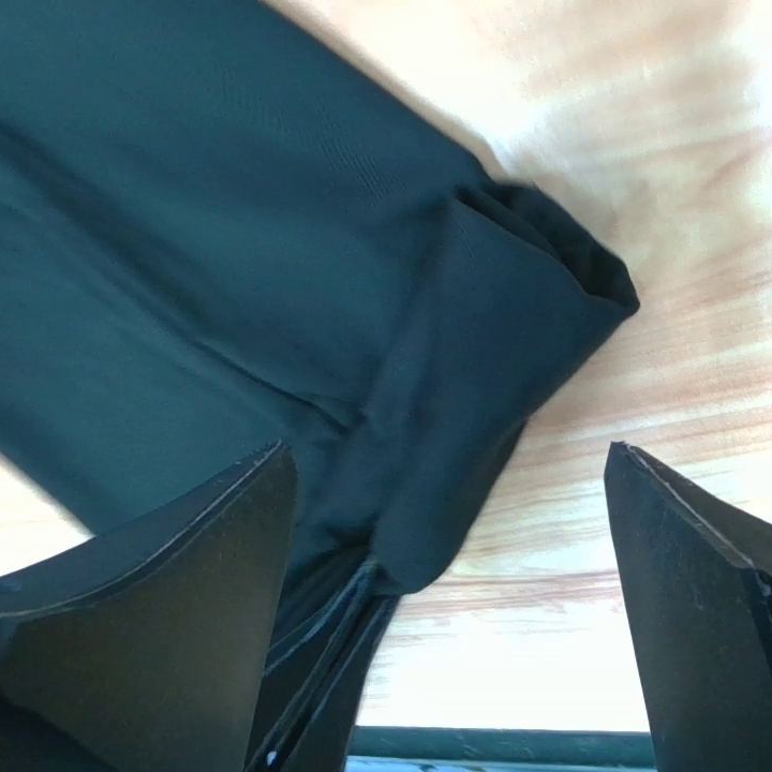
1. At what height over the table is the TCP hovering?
The tips are 6.9 centimetres up.
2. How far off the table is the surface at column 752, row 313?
It's 0.0 centimetres up.
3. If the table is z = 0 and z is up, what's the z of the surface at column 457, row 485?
It's 1.7 centimetres up.
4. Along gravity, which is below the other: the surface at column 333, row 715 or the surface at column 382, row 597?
It's the surface at column 382, row 597.
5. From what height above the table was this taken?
The camera is at 19.3 centimetres.
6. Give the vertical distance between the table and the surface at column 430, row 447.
It's 1.6 centimetres up.
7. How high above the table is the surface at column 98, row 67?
It's 0.0 centimetres up.
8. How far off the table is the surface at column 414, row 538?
Its height is 2.1 centimetres.
